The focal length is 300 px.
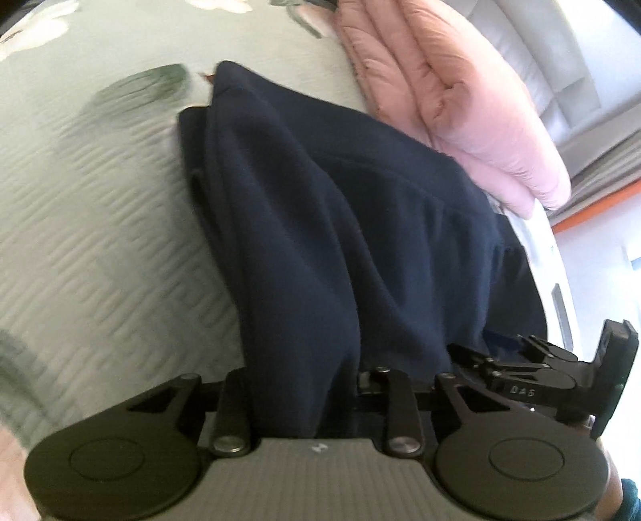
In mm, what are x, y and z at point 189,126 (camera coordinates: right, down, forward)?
(-85, -100, 165)

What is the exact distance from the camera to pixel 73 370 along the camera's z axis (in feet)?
0.343

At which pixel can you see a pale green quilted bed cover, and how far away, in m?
(92,209), 0.134 m

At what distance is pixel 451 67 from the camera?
0.888 ft

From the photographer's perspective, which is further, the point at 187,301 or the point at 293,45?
the point at 293,45

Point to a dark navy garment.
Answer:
(341, 225)

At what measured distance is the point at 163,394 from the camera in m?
0.076

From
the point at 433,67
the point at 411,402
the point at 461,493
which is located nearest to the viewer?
the point at 461,493

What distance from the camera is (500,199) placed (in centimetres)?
55.5

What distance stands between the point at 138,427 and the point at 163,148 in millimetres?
185

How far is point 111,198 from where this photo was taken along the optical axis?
14.2 cm

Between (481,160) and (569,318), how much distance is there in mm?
806

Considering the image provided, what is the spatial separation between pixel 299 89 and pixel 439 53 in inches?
7.70

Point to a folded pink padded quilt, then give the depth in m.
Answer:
[453,96], 0.286 m

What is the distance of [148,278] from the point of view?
14.5 cm

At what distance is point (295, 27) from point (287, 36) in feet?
0.192

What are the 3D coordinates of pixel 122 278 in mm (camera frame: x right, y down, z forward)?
(-106, 1, 136)

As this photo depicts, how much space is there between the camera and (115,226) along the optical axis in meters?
0.140

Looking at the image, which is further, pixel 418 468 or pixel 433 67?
pixel 433 67

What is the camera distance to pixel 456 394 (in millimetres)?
76

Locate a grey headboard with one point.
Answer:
(561, 60)
